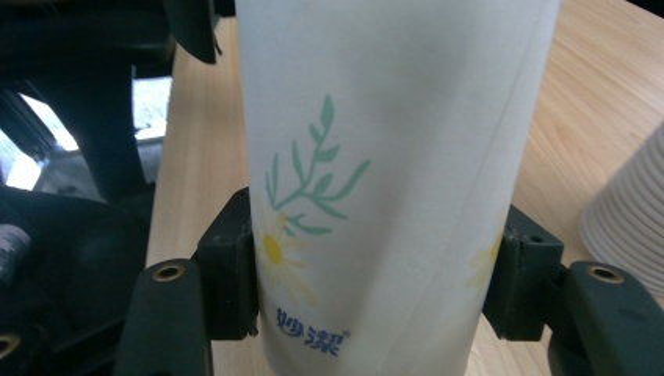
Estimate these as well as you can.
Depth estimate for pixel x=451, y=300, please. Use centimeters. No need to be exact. About 6 centimeters.
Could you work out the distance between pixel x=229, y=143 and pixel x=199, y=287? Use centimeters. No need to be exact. About 24 centimeters apart.
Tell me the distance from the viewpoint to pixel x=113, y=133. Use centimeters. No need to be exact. 41 centimeters or so.
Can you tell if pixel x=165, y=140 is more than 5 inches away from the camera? Yes
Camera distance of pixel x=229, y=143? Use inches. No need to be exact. It's about 11 inches away.
